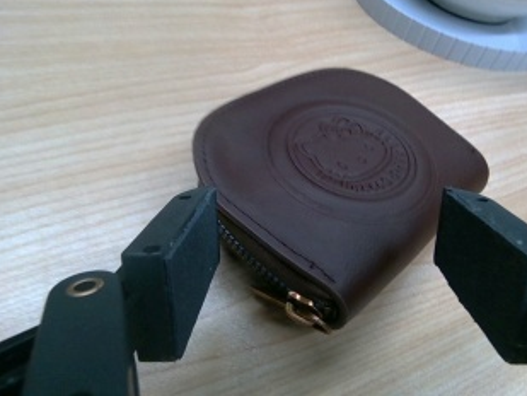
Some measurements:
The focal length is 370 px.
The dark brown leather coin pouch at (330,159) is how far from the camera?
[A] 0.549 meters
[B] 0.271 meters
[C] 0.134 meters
C

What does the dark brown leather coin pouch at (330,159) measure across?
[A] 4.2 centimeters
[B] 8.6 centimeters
B

